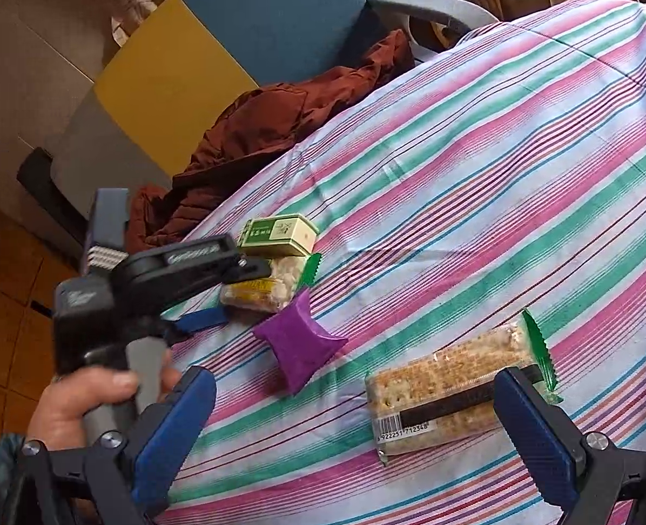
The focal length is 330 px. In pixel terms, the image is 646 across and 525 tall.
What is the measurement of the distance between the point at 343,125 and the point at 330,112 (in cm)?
8.9

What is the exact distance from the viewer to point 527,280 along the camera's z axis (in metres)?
0.173

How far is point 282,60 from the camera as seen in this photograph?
752 millimetres

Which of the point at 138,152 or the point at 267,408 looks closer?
the point at 267,408

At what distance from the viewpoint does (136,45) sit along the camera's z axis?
0.674m

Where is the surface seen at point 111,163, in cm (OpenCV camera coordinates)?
(-66.9, -31.0, 85.9)

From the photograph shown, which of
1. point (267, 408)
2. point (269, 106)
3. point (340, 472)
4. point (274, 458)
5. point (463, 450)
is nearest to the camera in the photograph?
point (463, 450)

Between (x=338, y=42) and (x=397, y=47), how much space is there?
35.0 cm

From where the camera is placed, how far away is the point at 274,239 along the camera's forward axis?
28.5 centimetres

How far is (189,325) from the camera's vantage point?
0.915 feet

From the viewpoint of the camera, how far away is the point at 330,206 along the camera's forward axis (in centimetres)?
30.8

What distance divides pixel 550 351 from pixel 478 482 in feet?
0.269

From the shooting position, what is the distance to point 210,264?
0.660ft

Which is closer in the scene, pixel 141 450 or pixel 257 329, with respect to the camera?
pixel 141 450

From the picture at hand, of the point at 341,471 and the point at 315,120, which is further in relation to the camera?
the point at 315,120

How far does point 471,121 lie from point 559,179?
0.103m

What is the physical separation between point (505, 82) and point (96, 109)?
1043 mm

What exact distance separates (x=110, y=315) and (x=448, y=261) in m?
0.207

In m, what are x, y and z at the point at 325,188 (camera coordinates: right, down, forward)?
(0.002, -0.073, 0.324)

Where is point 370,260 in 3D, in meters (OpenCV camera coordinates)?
(0.036, -0.002, 0.252)

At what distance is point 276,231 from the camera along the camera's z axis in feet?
0.948

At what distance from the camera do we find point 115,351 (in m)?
0.158

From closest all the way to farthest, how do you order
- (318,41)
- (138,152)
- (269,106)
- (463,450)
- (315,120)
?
(463,450) → (315,120) → (269,106) → (318,41) → (138,152)
